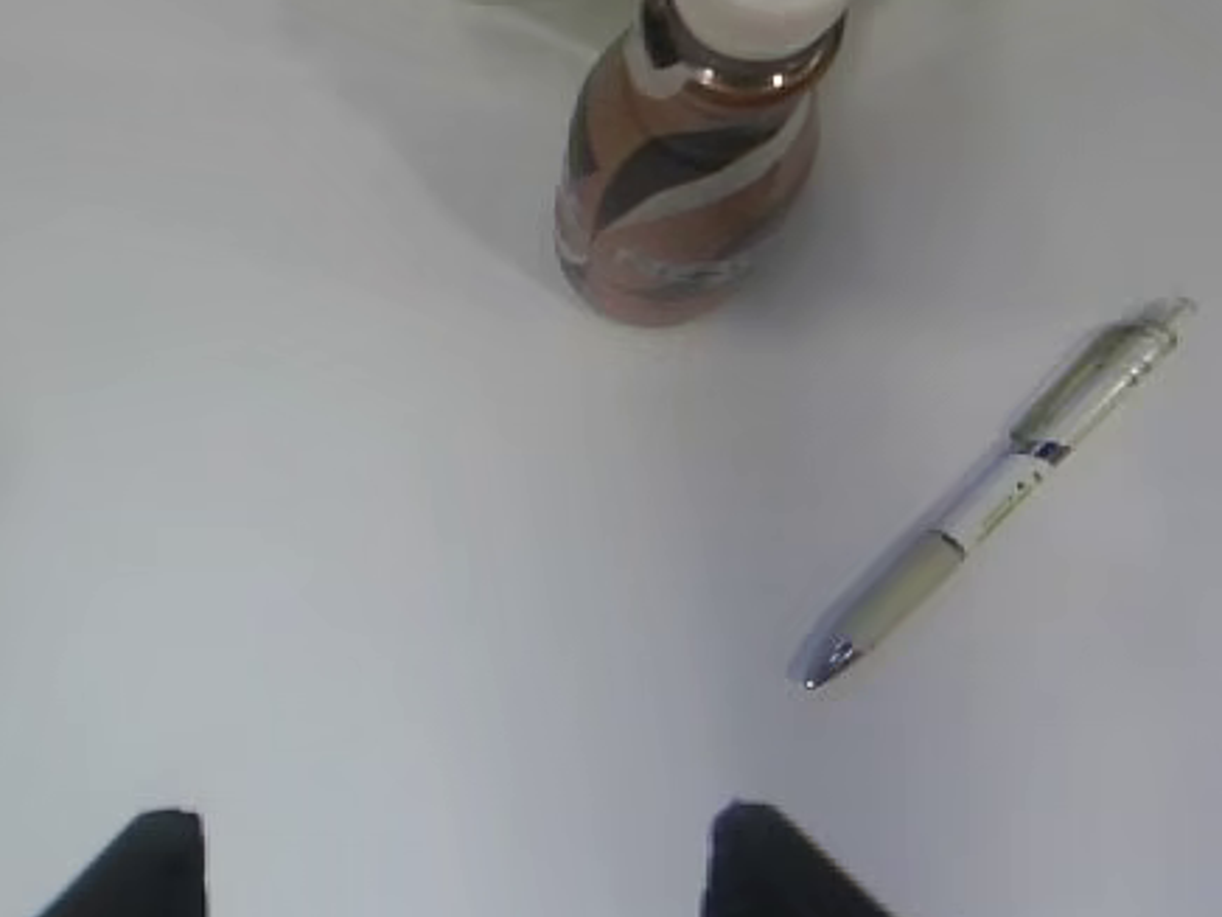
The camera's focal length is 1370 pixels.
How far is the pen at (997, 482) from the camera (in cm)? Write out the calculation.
Real size ≈ 15.0 cm
Opposite edges: (804, 680), (1179, 297)
Size in the image = √((1179 - 804)² + (680 - 297)²) = 536 px
Distance from the camera = focal length × real size / size in the image = 1370 × 15.0 / 536 = 38.3 cm
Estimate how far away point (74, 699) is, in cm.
38.5
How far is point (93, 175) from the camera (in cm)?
39.9
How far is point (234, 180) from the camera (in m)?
0.40
